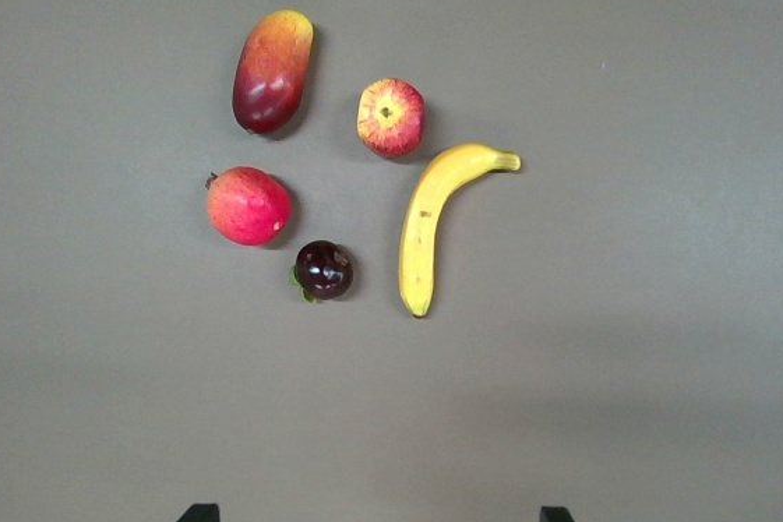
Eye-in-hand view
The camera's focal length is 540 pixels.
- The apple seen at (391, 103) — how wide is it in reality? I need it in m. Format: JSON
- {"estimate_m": 0.061}
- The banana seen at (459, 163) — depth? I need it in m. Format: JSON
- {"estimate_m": 0.535}
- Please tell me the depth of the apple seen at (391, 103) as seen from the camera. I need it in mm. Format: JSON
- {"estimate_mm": 502}
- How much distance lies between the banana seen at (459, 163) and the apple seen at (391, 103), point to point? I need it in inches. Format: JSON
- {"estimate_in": 3.4}
